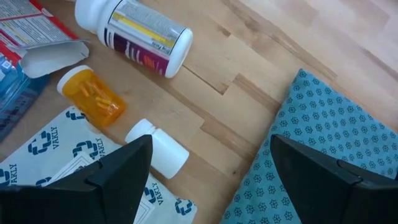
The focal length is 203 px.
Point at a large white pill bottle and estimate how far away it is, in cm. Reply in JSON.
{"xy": [134, 32], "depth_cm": 21.8}
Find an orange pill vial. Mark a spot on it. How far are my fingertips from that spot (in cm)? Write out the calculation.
Where the fingertips would meet: at (217, 146), depth ≈ 10.9 cm
Orange pill vial: at (92, 90), depth ≈ 23.8 cm
Ahead = object depth - fingertip depth = 23.8 - 10.9 = 12.9 cm
Right of the fingertips ≈ -13.5 cm
Down from the fingertips ≈ -4.4 cm
Distance = √(ahead² + right² + down²) = √(12.9² + (-13.5)² + (-4.4)²) = 19.2 cm
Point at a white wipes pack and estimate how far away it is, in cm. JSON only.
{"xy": [56, 152], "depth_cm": 20.5}
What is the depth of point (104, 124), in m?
0.24
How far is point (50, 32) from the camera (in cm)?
23.5
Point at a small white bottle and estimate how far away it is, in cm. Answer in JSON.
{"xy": [157, 148], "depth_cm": 22.9}
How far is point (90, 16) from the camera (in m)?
0.22
